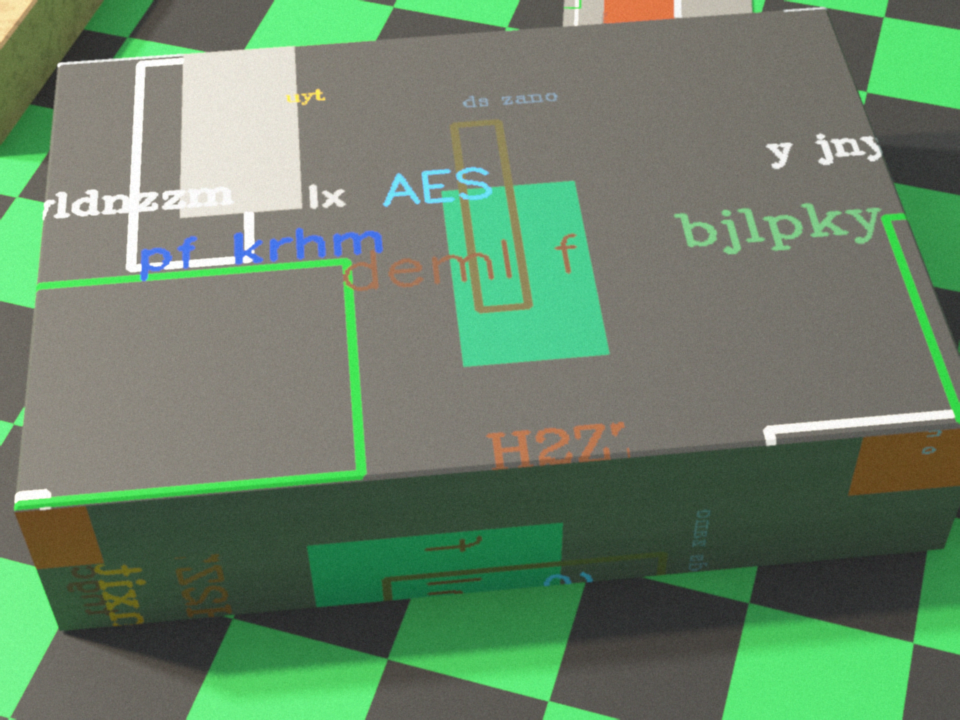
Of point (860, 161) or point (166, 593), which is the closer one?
point (166, 593)

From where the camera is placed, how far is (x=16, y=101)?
1.472 ft

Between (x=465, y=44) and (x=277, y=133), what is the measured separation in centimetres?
5.3

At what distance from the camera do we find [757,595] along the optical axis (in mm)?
351

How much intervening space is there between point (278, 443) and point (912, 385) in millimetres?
126

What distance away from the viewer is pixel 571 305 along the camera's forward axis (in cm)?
34.6

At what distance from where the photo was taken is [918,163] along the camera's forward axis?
1.437ft

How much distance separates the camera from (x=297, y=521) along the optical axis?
12.84 inches

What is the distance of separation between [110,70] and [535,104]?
0.335 feet

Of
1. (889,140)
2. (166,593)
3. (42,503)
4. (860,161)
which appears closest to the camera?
(42,503)

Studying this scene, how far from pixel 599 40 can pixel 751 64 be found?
37 mm

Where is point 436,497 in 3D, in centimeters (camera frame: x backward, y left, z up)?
(-32.5, 0.8, -2.7)

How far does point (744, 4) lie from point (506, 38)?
0.107m

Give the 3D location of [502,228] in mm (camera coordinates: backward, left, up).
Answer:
(-361, -5, 29)

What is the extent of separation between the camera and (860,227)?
36.0 cm

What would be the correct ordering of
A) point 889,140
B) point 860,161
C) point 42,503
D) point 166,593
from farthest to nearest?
point 889,140, point 860,161, point 166,593, point 42,503

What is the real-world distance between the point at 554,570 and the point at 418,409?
4.8cm

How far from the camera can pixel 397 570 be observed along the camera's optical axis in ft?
1.124

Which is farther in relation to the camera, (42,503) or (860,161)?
(860,161)

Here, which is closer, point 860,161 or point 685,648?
point 685,648

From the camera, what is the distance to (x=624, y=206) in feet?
1.199

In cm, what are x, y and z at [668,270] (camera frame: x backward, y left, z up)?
(-35.3, -4.0, 1.9)

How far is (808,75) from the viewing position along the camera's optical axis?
39.4cm
